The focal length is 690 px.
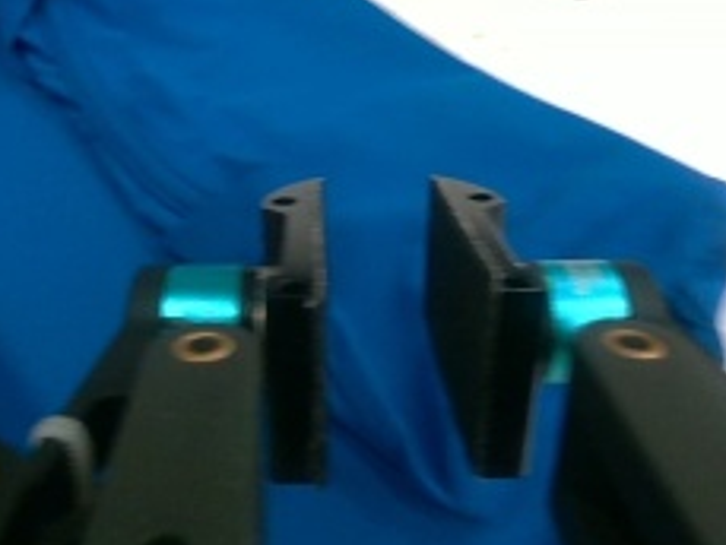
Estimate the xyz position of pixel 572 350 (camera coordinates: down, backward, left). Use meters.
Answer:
(0.008, -0.077, -0.022)

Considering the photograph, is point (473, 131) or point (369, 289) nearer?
point (369, 289)

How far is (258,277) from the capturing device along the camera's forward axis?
0.088 meters

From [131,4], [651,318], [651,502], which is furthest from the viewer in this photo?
[131,4]

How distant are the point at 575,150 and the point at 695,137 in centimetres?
5.0

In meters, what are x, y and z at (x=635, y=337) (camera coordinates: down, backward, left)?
(0.007, -0.077, -0.029)

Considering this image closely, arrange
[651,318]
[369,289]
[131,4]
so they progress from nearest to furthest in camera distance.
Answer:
1. [651,318]
2. [369,289]
3. [131,4]

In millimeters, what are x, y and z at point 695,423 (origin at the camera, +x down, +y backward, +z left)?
(13, -64, -29)

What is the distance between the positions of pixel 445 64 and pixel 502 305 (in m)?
0.149

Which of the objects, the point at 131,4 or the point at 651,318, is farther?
the point at 131,4

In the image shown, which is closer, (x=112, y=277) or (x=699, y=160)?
(x=112, y=277)

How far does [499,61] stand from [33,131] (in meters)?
0.154

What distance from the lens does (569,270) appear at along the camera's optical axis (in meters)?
0.090

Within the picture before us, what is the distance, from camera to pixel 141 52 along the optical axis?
217 mm

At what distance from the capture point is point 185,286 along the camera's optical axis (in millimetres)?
86

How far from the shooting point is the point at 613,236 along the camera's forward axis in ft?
0.613

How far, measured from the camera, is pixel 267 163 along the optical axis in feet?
0.628

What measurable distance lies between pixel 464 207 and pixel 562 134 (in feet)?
0.355

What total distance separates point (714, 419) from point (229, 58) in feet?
0.623

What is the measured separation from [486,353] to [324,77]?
148 mm

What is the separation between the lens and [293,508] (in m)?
0.150

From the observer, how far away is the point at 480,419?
0.302 feet

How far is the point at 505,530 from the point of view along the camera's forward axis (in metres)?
0.147
